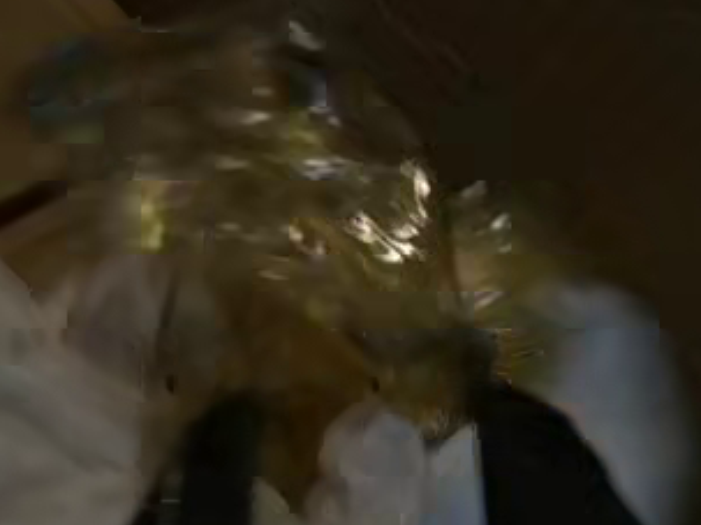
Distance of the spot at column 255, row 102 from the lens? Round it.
11 cm
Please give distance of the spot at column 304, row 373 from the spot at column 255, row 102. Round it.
3 cm
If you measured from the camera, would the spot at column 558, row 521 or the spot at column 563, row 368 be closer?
The spot at column 558, row 521
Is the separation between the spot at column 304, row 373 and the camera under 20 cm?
Yes
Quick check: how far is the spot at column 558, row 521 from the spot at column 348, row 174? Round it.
5 cm
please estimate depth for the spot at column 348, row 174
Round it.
11 cm
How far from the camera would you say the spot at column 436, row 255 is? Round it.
12 cm
